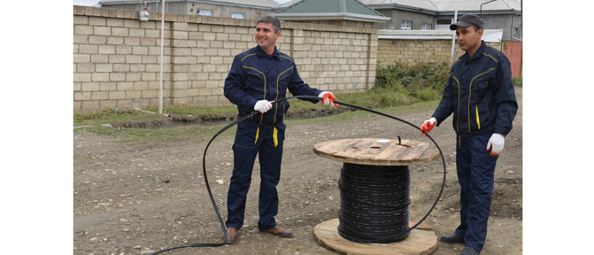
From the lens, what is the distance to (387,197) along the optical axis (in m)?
4.44

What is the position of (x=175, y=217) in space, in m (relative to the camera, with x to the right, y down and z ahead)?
(-1.23, 0.91, 5.21)

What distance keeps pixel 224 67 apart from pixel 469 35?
36.0ft

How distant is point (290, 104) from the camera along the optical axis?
15.1 metres

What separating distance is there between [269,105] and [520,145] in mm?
6983

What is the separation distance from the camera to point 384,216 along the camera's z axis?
4465 millimetres

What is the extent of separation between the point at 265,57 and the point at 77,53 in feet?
28.2

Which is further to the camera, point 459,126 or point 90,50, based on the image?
point 90,50

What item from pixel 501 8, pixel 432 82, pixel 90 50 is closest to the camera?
pixel 90 50

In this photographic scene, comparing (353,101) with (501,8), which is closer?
(353,101)

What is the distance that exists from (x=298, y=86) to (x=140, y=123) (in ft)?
24.2

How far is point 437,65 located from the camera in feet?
67.4

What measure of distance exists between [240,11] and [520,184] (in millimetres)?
33081

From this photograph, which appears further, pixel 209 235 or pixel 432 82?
pixel 432 82

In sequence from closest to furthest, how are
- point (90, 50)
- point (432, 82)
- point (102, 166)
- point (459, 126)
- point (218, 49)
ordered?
point (459, 126) < point (102, 166) < point (90, 50) < point (218, 49) < point (432, 82)

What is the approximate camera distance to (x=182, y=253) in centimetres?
426

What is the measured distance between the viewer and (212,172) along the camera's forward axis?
7.12 metres

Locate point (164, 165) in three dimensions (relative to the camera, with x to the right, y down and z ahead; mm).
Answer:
(-1942, 555, 7531)

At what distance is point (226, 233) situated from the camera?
14.9ft

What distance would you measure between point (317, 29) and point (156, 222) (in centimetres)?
1231

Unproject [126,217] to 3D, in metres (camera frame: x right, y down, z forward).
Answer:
(-1.71, 0.90, 5.14)

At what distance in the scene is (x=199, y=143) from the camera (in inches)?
367

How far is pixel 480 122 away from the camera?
4.16 metres
